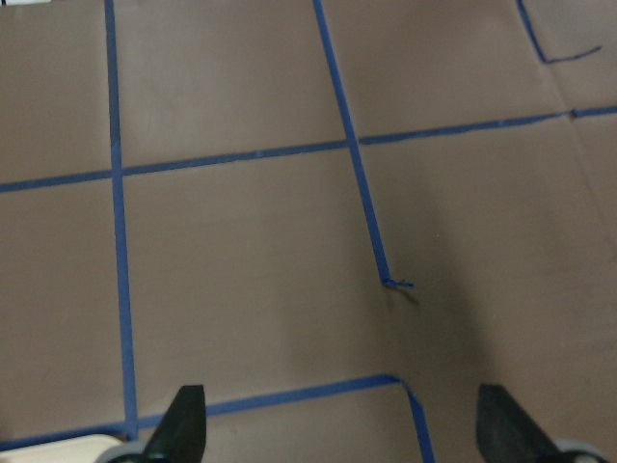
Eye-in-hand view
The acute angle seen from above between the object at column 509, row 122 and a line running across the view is 10°.
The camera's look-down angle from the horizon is 71°.
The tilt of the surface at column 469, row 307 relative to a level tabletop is 0°.
